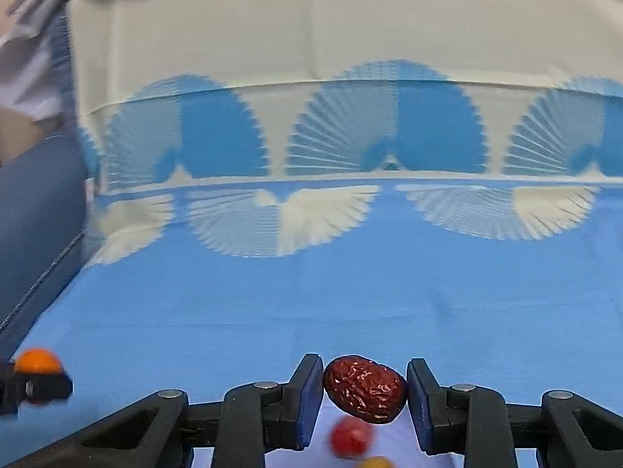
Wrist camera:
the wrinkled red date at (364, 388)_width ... 18 mm
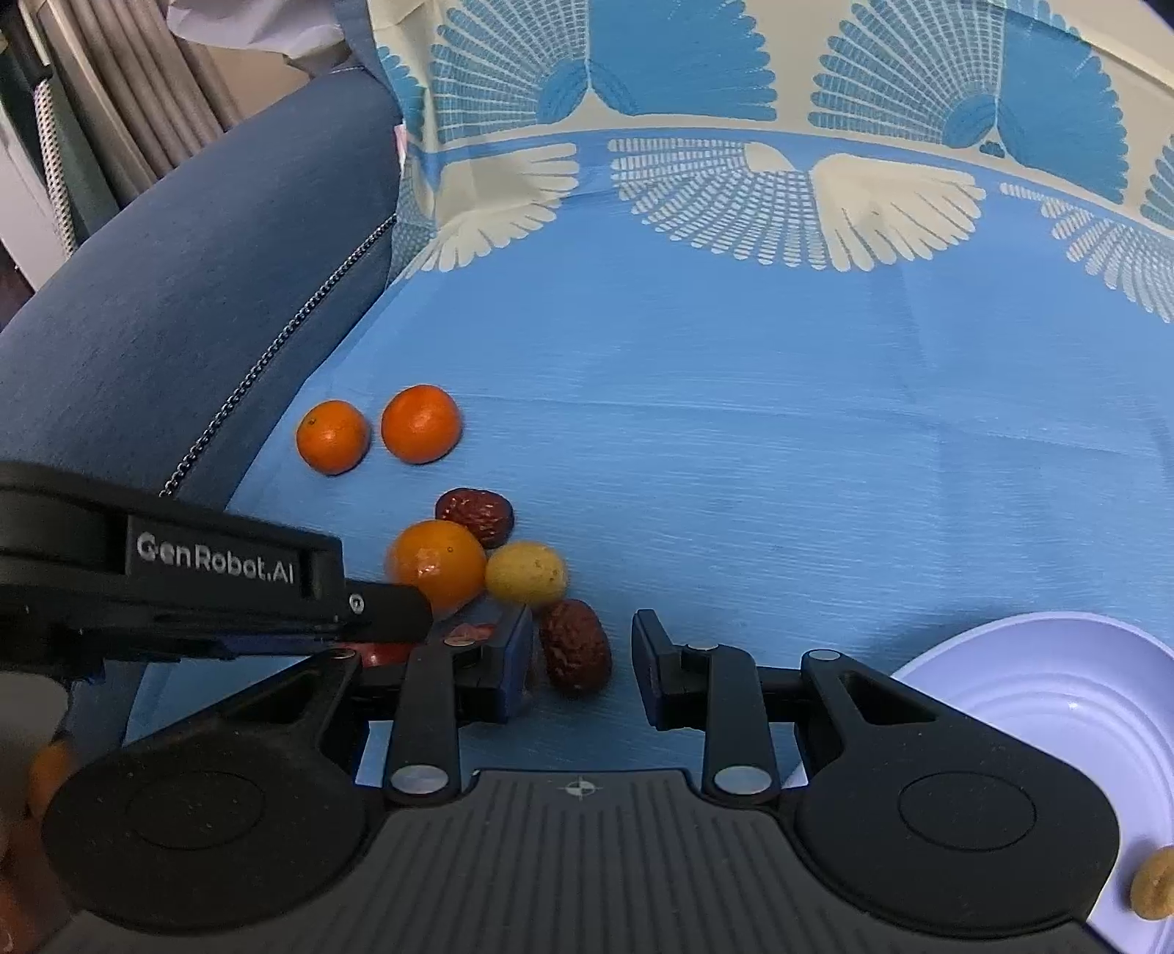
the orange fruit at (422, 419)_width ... 39 mm
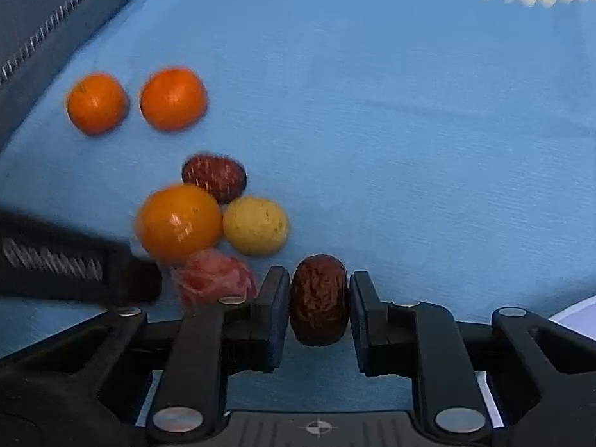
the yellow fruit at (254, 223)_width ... 28 mm
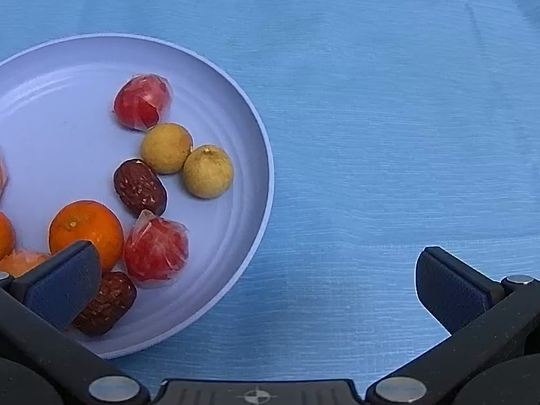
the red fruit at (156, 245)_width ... 29 mm
